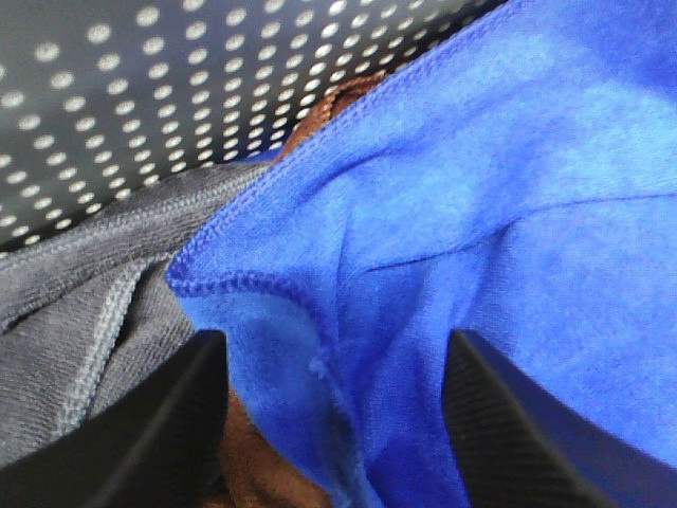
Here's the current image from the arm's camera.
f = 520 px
**Tell me the distance between the surface at (x=458, y=179) and the grey cloth @ (x=95, y=287). Answer in cm. Roughly is fine. Tell me briefly.**
12 centimeters

**Let me know the depth of the dotted wall @ (x=127, y=85). Answer in cm. Roughly is fine. Tell me briefly.**
About 12 centimeters from the camera.

**Of the surface at (x=401, y=296) and the grey cloth @ (x=95, y=287), which one is farther from the camera? Tell me briefly.**
the surface at (x=401, y=296)

**What distance separates the dotted wall @ (x=127, y=85) from the blue towel @ (x=498, y=189), in cm? Roughly is fine. Tell me briefly.**
About 12 centimeters, straight-line.

**Compute the depth of the blue towel @ (x=498, y=189) in camera coordinates. Answer in cm. Roughly is fine. Tell me briefly.**
Looks like 18 centimeters.

**I need the actual distance from the surface at (x=337, y=268) to the surface at (x=548, y=39), not the on-screen one. Answer in cm. Roughly is fine. Tell me briefly.**
10 centimeters or so.

**Which is the far one, the surface at (x=337, y=268) or the surface at (x=285, y=325)? Tell me briefly.**
The farther one is the surface at (x=337, y=268).

**Judging from the image, how far is the surface at (x=285, y=325) from the surface at (x=324, y=149), in cm? Roughly is fine. Tell me briefly.**
Roughly 6 centimeters in a straight line.

